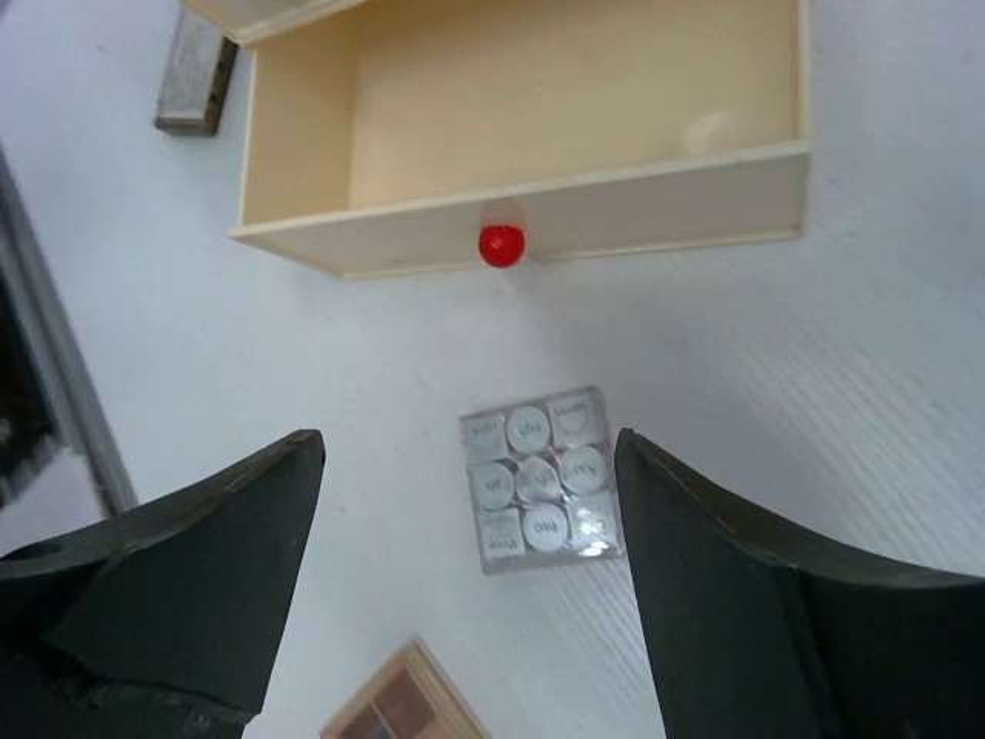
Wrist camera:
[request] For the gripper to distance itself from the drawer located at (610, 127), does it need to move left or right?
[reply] left
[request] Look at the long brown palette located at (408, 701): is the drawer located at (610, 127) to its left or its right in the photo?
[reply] right
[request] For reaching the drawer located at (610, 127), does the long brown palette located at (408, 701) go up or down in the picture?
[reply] up
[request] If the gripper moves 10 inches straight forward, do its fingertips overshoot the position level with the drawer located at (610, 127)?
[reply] yes
